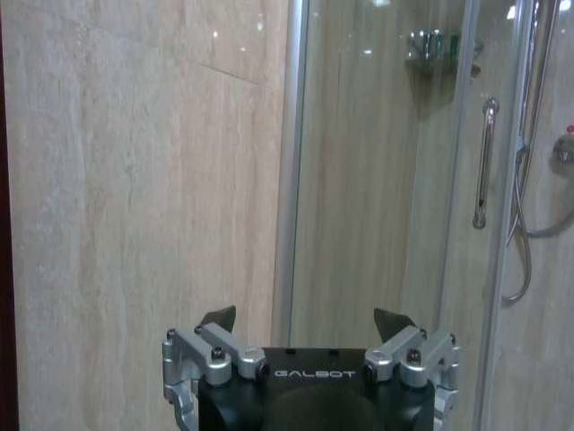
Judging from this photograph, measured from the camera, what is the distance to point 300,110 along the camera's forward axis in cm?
69.8

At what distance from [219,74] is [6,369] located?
48.0 centimetres

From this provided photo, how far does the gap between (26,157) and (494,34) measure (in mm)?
706

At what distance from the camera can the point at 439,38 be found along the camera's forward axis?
50.7 cm

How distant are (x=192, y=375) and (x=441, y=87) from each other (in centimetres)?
52.3

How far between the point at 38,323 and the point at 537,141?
1.426m

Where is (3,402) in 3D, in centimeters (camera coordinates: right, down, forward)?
(-38.6, 18.4, 39.1)

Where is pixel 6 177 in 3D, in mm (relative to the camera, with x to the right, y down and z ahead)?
(-368, -41, 374)

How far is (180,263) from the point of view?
567 mm

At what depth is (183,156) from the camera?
21.63 inches

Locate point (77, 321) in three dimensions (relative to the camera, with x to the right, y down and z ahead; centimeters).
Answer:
(-33.9, 12.1, 45.8)

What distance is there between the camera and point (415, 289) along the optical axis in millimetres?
534

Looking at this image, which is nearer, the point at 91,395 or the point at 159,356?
the point at 91,395

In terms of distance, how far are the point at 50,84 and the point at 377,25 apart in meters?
0.563

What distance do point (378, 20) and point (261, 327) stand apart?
0.580m

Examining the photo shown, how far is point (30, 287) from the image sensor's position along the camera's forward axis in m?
0.414

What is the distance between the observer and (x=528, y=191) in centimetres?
103.9

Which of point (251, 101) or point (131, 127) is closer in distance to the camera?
point (131, 127)

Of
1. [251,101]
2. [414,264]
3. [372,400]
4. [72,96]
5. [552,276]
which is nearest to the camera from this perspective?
[372,400]

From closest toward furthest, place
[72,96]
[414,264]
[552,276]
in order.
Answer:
[72,96]
[414,264]
[552,276]

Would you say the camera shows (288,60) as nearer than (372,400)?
No

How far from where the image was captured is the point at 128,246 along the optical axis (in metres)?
0.499

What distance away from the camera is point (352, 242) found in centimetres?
62.2
